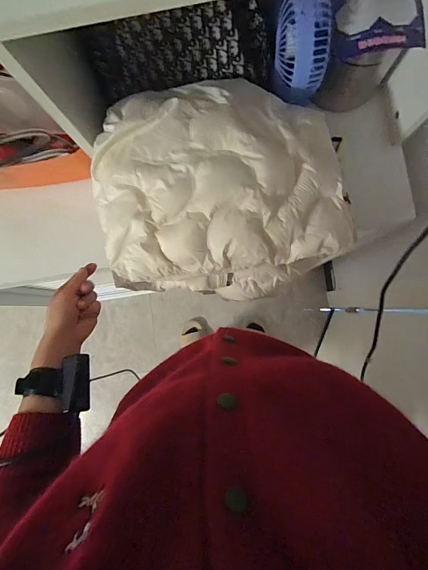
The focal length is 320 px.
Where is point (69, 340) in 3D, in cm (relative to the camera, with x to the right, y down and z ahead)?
(-20.5, 7.9, 45.1)

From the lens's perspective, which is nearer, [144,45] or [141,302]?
[144,45]

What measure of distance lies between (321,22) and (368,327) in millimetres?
839

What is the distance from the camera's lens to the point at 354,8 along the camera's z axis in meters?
0.471

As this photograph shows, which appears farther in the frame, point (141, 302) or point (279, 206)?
point (141, 302)

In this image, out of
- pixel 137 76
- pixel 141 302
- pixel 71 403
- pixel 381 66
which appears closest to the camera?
pixel 71 403

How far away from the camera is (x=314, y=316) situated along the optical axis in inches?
54.79

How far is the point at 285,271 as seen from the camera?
1.624 ft

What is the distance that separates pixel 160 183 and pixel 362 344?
33.71 inches

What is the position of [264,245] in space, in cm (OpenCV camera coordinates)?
(7.0, -5.6, 44.0)

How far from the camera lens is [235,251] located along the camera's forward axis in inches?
17.23

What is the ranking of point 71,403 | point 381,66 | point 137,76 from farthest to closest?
point 381,66 → point 137,76 → point 71,403

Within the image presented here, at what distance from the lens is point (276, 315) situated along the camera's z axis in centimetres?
140.3

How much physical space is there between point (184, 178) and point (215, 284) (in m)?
0.163

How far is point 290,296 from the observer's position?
4.599 feet

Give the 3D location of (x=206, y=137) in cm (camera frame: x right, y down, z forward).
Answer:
(-1.0, -19.5, 42.0)

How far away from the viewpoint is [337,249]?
1.555 ft

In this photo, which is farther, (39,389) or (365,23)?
(365,23)

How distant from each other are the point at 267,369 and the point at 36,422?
29.0 cm

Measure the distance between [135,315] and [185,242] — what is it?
3.484 ft

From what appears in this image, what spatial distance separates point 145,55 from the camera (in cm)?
46.8

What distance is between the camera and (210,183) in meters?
0.417
